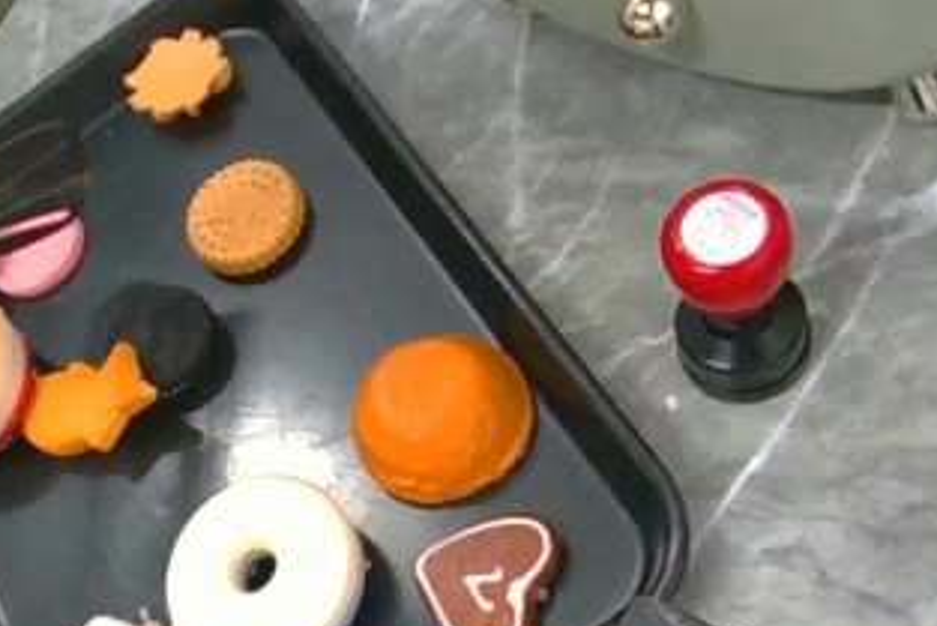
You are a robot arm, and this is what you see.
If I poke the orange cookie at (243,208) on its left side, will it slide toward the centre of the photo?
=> yes
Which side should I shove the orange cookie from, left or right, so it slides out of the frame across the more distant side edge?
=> left
